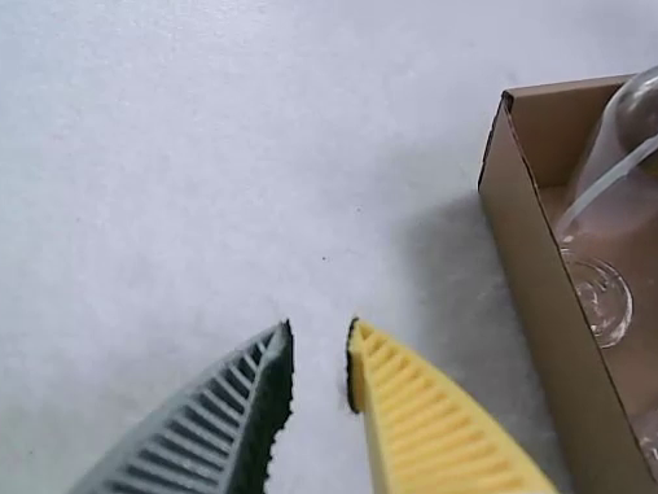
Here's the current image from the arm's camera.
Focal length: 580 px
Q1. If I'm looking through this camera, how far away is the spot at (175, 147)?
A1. 24 cm.

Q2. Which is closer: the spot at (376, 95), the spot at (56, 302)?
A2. The spot at (56, 302).

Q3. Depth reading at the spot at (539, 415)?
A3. 18 cm.

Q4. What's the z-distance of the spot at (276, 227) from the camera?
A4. 22 cm.

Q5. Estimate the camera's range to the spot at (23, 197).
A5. 23 cm.

